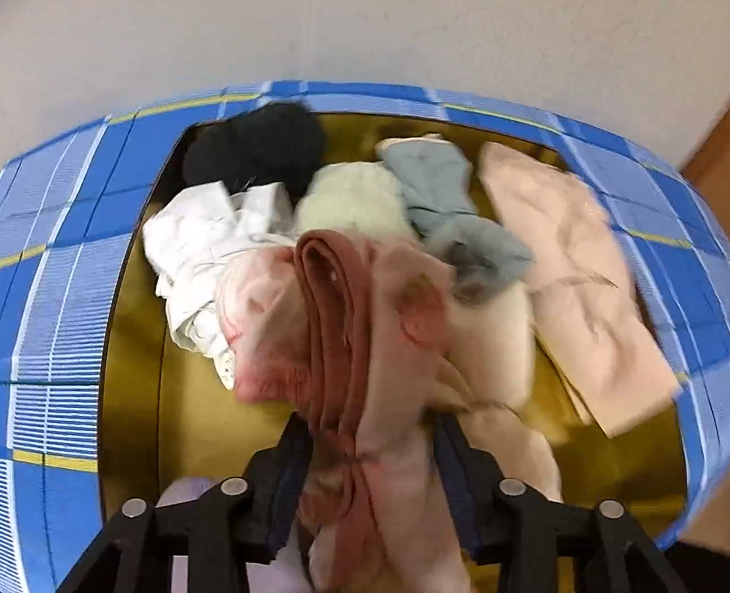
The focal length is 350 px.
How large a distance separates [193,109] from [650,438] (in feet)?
1.51

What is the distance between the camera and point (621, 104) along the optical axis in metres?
0.37

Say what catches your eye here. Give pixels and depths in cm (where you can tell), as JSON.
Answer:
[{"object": "folded pale pink cloth", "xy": [577, 285], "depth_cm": 16.2}, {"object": "blue plaid basket", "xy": [59, 274]}, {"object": "white garment", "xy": [195, 240]}, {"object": "grey-blue cloth", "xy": [437, 189]}]

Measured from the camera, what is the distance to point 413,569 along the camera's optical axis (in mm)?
78

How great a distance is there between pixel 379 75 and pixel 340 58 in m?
0.05

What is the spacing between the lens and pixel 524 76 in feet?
1.12

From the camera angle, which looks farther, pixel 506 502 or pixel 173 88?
pixel 173 88

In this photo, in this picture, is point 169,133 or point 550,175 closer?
point 550,175

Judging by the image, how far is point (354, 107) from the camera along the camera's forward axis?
308 millimetres

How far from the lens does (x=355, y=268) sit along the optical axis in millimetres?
94

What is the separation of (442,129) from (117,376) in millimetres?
239

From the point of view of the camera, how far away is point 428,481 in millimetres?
90

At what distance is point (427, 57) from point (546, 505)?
411mm

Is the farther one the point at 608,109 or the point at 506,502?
the point at 608,109

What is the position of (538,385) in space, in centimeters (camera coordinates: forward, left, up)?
(17.8, -10.1, -5.0)

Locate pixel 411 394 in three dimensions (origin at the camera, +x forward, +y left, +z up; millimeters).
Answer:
(92, -13, -27)

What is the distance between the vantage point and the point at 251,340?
0.333 ft

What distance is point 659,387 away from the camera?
0.411 feet
